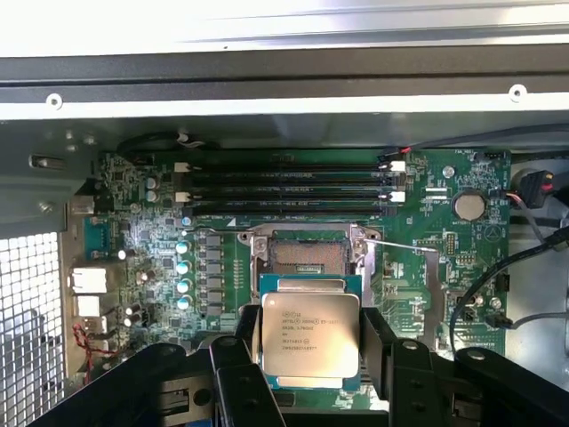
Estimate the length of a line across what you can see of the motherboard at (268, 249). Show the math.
True size ≈ 31.0 cm
Opposite edges: (86, 246), (507, 253)
Size in pixels = √((507 − 86)² + (253 − 246)²) = 421 px
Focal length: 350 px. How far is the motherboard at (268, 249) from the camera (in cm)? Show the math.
Depth = focal length × true size / size in pixels = 350 × 31.0 / 421 = 25.8 cm
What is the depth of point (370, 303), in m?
0.250
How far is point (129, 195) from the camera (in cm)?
26.6
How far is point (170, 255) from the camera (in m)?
0.266
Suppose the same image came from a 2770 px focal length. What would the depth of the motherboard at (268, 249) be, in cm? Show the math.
Depth = focal length × true size / size in pixels = 2770 × 31.0 / 421 = 204.0 cm
